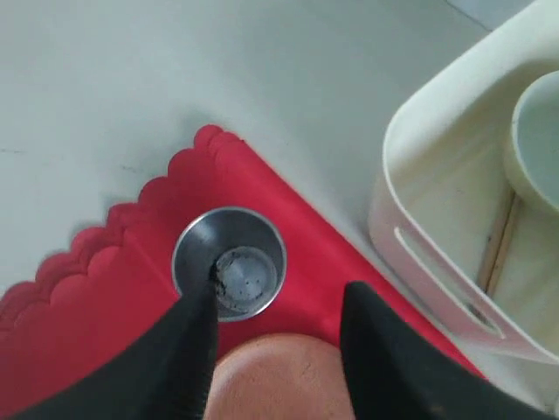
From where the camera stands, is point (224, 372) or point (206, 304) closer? Point (206, 304).
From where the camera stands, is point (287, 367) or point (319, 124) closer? Point (287, 367).
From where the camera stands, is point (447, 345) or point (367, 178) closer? Point (447, 345).
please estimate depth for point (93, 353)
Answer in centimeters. 34.6 cm.
